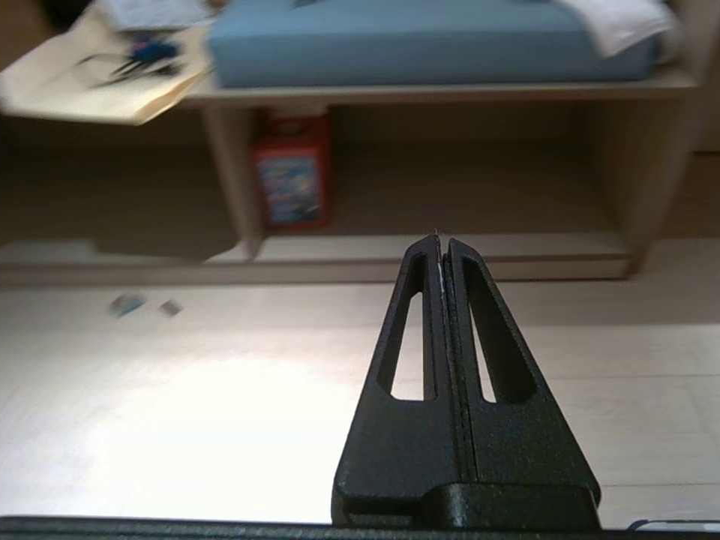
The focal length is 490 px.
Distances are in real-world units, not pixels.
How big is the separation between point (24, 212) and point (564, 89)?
47.50 inches

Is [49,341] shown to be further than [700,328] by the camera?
Yes

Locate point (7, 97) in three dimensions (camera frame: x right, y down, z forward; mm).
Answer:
(-540, -265, 794)

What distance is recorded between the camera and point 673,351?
0.870m

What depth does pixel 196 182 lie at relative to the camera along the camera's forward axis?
124.6cm

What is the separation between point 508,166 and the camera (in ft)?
3.982

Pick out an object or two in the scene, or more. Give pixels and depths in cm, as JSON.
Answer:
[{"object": "pale plank floor", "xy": [142, 419], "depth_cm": 85.9}]

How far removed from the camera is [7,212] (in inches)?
47.46

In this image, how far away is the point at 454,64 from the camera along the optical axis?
0.763 meters

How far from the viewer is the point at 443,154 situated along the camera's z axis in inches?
49.87

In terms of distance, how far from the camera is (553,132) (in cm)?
129.2

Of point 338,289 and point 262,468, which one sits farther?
point 338,289

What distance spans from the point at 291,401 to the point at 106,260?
520 millimetres

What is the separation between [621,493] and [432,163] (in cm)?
84.3

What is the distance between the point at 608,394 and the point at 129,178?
3.943 ft

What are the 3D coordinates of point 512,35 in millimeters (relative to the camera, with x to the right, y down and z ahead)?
(235, -360, 732)

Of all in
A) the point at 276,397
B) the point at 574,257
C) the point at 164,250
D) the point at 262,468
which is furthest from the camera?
the point at 164,250

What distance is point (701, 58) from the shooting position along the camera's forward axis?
2.383 ft
